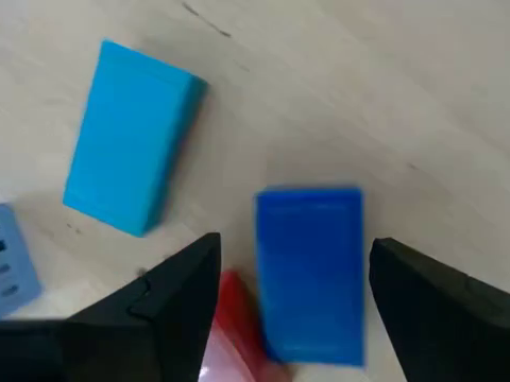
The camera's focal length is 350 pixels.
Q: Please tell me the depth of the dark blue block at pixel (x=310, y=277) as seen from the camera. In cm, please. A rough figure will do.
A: 10 cm.
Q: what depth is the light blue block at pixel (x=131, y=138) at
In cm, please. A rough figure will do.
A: 11 cm.
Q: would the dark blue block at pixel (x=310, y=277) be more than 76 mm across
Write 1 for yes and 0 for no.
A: 0
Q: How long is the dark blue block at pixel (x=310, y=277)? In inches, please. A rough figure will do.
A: 2 in.
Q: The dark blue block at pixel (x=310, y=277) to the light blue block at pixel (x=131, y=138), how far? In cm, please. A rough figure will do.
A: 7 cm.
